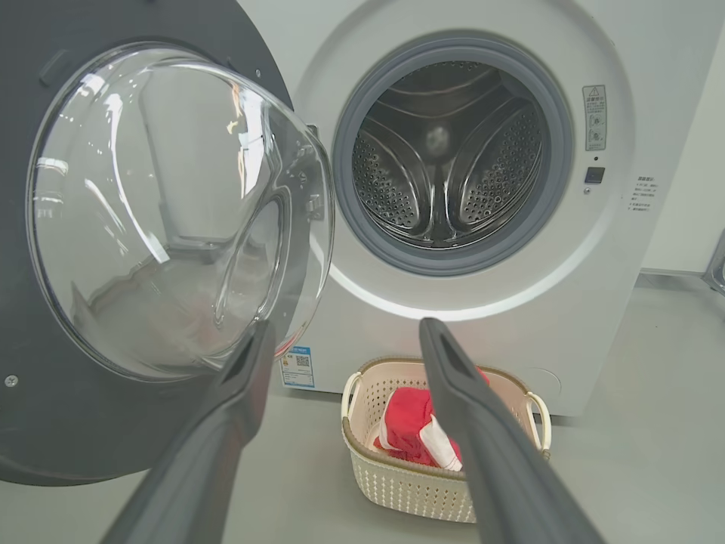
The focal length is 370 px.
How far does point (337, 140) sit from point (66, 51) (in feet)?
1.24

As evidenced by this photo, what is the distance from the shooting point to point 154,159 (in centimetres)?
24.7

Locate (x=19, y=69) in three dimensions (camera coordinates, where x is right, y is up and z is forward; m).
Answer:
(-0.167, 0.100, 0.167)

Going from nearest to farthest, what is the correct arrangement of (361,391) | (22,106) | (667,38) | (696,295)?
(22,106) → (667,38) → (361,391) → (696,295)

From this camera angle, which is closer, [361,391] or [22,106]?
[22,106]

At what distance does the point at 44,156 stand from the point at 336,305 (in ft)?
1.59

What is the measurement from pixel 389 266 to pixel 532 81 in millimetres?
311

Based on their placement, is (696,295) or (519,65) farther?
(696,295)

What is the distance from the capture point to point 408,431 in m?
0.53

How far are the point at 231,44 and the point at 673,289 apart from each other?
137.3 cm

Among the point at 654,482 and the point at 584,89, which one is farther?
the point at 654,482

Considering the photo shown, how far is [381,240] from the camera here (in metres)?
0.59

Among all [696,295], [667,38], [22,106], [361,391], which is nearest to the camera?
[22,106]

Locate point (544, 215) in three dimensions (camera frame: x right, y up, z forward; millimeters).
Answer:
(256, 78, 532)

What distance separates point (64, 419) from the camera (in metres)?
0.22

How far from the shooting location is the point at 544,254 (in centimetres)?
55.6

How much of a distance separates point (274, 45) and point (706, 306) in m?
1.41

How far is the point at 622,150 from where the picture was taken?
47.9 centimetres

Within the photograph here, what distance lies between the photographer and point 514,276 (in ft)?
1.90

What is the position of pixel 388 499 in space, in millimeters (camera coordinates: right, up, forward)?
(38, -321, 504)

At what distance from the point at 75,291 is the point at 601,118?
57.3 centimetres

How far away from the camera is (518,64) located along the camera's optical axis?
1.506ft

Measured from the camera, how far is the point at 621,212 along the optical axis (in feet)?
1.65
